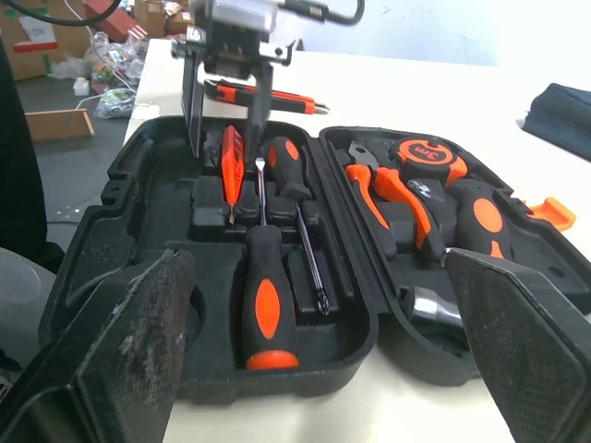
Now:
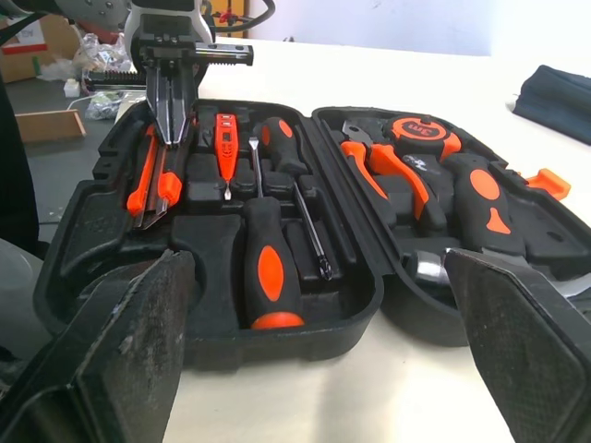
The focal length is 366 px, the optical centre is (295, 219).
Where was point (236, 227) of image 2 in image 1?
[238, 257]
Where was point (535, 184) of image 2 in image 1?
[540, 213]
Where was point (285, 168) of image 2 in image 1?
[289, 193]
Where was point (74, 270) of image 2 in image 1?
[78, 300]
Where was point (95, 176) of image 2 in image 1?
[103, 201]
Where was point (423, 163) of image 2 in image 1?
[427, 189]
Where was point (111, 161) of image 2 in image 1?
[119, 184]
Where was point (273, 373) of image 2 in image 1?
[268, 408]
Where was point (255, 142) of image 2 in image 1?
[261, 163]
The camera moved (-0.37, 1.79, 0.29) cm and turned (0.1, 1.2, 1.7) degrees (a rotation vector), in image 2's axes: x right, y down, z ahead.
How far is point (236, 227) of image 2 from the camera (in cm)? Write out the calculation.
Match in image 1: (238, 257)
Lens distortion: small
Without the rotation = (238, 257) rotated by (-0.1, -1.2, -1.7) degrees = (231, 260)
Disparity in y = 260 - 227 = 33 px
Pixels from centre = 260 - 219 = 41 px
Depth = (focal length * move down - pixels from centre * move ahead) / disparity = (366 * 1.79 - 41 * 0.29) / 33 = (655.14 - 11.89) / 33 = 643.25 / 33 = 19.5 cm
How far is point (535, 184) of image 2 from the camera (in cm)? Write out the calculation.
Match in image 1: (540, 213)
Lens distortion: small
Without the rotation = (540, 213) rotated by (-0.1, -1.2, -1.7) degrees = (529, 207)
Disparity in y = 207 - 184 = 23 px
Pixels from centre = 207 - 219 = -12 px
Depth = (focal length * move down - pixels from centre * move ahead) / disparity = (366 * 1.79 - (-12) * 0.29) / 23 = (655.14 - (-3.48)) / 23 = 658.62 / 23 = 28.6 cm
